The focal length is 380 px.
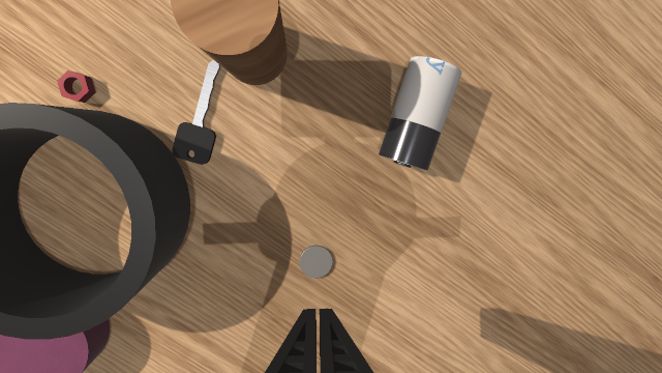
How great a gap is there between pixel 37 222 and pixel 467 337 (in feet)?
0.797

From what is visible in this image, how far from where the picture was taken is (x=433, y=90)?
6.84 inches

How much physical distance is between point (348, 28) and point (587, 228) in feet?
0.579

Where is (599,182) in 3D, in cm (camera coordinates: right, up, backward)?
(15.3, 0.2, -21.5)

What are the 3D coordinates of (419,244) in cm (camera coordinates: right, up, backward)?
(5.0, -3.2, -21.1)

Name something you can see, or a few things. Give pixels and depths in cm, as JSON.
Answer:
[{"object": "cylinder", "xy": [237, 35], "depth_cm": 11.7}, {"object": "coin", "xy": [316, 261], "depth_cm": 20.6}, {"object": "battery", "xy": [420, 112], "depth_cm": 17.5}, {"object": "key", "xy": [196, 130], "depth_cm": 18.9}, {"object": "nut", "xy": [68, 90], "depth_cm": 18.2}]

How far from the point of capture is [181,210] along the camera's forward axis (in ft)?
0.602

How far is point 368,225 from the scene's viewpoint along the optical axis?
0.207 m

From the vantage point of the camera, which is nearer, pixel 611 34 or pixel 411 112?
pixel 411 112

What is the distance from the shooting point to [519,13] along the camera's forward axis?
0.198m

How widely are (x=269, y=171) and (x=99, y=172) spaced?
0.086 m

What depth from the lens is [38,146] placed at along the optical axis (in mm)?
186

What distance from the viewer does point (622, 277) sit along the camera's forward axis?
0.224 meters

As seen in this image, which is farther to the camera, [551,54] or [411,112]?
[551,54]

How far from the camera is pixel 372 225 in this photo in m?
0.207

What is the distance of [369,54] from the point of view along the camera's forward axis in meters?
0.194

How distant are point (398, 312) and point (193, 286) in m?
0.115
